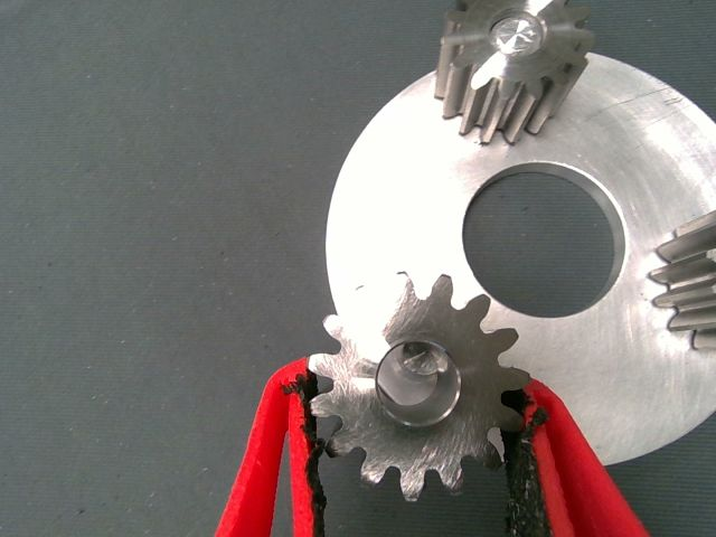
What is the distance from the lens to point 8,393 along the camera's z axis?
0.141 m

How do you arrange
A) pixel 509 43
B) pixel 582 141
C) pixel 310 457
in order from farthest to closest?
pixel 582 141 > pixel 509 43 > pixel 310 457

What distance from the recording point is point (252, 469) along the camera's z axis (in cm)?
6.8

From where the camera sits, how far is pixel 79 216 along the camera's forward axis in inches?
5.96

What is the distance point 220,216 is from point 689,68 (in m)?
0.168

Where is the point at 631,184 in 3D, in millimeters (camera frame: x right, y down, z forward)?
(83, -28, 134)

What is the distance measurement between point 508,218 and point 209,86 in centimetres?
11.6

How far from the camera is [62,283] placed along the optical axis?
0.483 feet

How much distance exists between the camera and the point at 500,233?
14.0cm

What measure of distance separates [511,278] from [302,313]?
0.221ft

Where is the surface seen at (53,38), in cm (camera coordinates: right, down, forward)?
(-12.1, -9.1, 16.7)

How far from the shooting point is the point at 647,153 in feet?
0.443

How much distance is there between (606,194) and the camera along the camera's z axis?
0.134m

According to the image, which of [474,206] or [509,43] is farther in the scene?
[474,206]

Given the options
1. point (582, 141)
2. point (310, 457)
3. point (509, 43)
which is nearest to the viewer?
point (310, 457)

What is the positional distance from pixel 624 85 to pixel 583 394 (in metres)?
0.099

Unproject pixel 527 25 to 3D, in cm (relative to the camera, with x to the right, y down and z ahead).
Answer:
(4.4, -6.7, 11.7)

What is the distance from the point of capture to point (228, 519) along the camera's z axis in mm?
61

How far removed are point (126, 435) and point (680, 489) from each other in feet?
0.549

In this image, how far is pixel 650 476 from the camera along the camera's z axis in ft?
0.409

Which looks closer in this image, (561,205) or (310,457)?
(310,457)

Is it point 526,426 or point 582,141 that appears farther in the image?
point 582,141

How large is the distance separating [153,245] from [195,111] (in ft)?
0.167
